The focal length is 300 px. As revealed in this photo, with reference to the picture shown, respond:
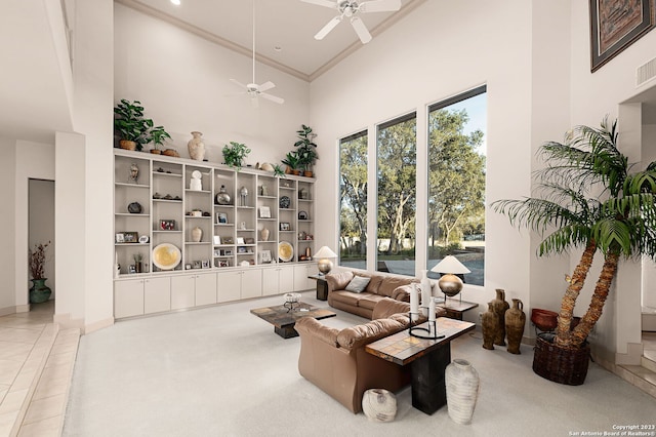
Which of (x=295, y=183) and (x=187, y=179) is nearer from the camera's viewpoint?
(x=187, y=179)

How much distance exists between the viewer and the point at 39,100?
11.3ft

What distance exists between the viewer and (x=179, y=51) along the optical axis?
6.30 metres

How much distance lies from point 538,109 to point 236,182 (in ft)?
17.7

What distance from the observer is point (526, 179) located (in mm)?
4070

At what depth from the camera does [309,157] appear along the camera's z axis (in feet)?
25.6

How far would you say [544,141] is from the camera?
159 inches

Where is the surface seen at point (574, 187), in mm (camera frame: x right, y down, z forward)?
(3096, -393, 3830)

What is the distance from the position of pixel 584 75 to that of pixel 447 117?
1814 mm

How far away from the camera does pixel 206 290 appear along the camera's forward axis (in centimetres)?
600

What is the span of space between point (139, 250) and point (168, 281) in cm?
79

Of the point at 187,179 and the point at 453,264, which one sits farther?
the point at 187,179

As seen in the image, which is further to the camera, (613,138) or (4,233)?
(4,233)

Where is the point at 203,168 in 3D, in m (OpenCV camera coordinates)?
(-2.58, -1.03, 6.33)

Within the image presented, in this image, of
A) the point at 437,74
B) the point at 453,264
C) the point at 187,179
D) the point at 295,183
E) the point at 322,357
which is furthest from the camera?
the point at 295,183

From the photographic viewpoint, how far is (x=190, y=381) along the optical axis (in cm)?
311

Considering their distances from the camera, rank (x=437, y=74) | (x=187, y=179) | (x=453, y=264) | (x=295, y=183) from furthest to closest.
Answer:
(x=295, y=183)
(x=187, y=179)
(x=437, y=74)
(x=453, y=264)

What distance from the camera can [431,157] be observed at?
17.8 ft

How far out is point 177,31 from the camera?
627cm

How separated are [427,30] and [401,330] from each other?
17.0 feet

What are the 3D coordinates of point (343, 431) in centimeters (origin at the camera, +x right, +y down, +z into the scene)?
(12, 162, 233)

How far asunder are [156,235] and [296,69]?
5278 millimetres

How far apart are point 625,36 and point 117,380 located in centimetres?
634
